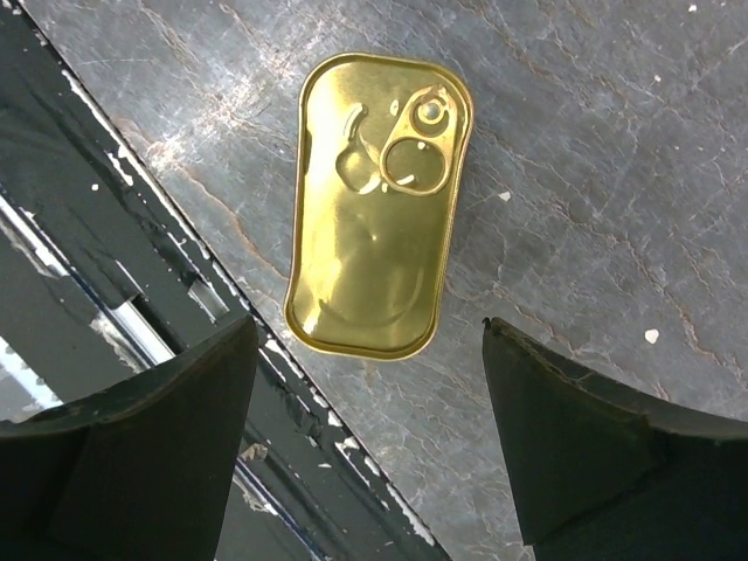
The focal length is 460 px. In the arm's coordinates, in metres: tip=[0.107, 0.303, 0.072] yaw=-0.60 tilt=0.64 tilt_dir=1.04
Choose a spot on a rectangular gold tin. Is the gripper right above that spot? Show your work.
Rectangular gold tin: at (386, 123)
Spot straight below the gripper: (370, 319)
Error right in the picture ≈ 0.005 m
Error up in the picture ≈ 0.067 m
Picture right, in the arm's axes = (cos(yaw), sin(yaw)) = (cos(-0.60), sin(-0.60)) = (0.825, -0.565)
Picture up, in the arm's axes = (-sin(yaw), cos(yaw)) = (0.565, 0.825)
Move = error right × picture right + error up × picture up = 0.005 × (0.825, -0.565) + 0.067 × (0.565, 0.825) = (0.042, 0.052) m
New position = tip + move = (0.107, 0.303) + (0.042, 0.052) = (0.149, 0.355) m
Length of the move = √(0.042² + 0.052²) = 0.067 m
Lined up (within 0.02 m)? 0.067 ≥ 0.02, so no
